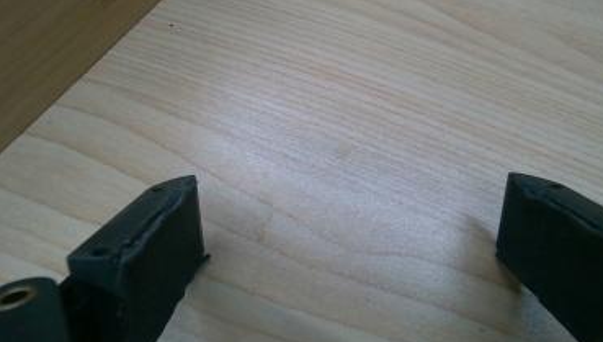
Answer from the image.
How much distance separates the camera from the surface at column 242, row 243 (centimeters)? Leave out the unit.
10.2

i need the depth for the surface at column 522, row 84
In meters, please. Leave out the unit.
0.124

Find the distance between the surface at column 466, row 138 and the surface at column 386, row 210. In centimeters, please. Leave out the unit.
3.8

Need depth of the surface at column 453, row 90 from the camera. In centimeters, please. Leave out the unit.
12.4

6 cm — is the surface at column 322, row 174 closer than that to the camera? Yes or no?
no

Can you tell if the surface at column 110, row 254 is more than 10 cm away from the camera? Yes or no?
no

